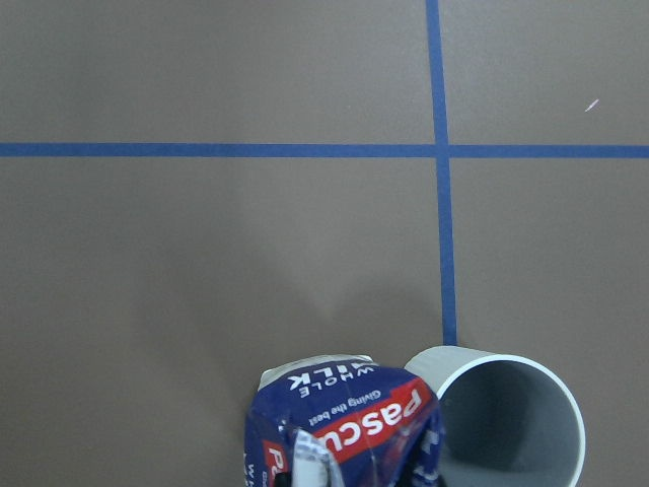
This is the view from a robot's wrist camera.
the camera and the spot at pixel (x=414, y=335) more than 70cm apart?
no
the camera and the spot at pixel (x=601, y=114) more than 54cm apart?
no
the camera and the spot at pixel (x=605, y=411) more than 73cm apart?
no
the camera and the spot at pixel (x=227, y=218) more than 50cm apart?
no
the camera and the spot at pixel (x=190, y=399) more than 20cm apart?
yes
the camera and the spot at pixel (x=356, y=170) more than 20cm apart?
yes
